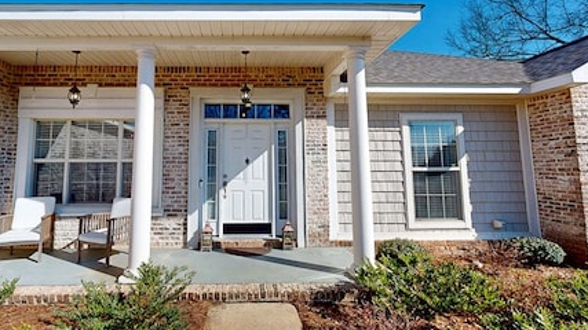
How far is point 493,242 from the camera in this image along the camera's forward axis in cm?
632

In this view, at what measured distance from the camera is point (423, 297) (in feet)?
11.6

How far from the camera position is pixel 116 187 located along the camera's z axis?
5.48 meters

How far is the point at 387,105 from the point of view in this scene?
20.5 ft

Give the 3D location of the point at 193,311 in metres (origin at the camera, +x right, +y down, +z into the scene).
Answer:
(-1.10, 1.56, 3.50)

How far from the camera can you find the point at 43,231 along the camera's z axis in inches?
173

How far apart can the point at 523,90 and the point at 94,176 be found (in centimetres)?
771

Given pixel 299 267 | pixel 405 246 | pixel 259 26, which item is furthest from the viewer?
pixel 405 246

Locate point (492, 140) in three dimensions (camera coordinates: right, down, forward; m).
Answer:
(3.52, -0.49, 6.57)

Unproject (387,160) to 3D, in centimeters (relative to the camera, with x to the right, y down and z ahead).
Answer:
(161, -12, 623)

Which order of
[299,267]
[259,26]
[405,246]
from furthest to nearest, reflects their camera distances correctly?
[405,246] → [299,267] → [259,26]

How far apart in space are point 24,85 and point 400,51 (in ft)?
26.3

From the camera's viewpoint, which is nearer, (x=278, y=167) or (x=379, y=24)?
(x=379, y=24)

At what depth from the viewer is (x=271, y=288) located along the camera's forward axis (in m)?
3.92

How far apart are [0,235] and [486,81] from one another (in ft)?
26.8

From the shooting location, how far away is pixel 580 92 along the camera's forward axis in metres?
5.89

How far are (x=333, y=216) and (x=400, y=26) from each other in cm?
319

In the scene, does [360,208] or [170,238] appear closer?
[360,208]

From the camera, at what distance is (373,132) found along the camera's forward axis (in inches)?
243

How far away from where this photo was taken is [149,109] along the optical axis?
384 centimetres

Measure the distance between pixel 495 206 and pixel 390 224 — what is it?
1921mm

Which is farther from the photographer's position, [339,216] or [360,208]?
[339,216]

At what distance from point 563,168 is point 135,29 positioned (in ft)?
22.6
